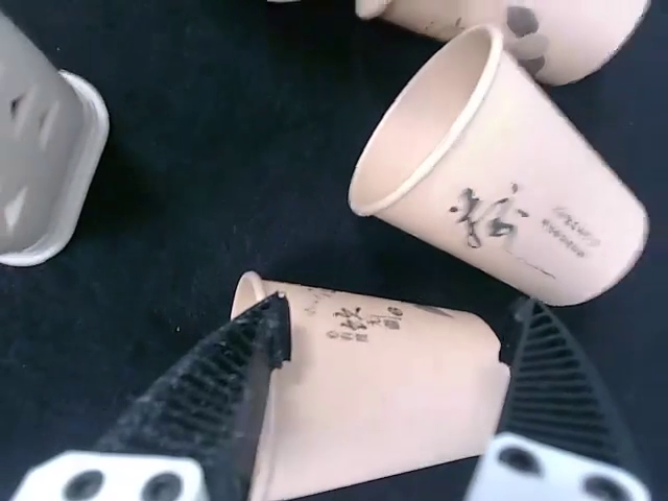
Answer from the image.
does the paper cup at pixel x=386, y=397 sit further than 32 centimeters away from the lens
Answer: No
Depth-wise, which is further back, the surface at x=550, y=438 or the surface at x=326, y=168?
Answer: The surface at x=326, y=168, by depth.
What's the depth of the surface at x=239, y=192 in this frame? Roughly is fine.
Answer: Looks like 19 centimeters.
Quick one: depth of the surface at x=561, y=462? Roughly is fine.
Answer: 7 centimeters, roughly.
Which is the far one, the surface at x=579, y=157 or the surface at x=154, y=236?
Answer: I think the surface at x=154, y=236.
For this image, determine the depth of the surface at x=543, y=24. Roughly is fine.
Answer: The camera is 16 centimeters from the surface at x=543, y=24.
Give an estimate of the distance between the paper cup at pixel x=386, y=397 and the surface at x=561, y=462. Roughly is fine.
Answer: roughly 7 centimeters
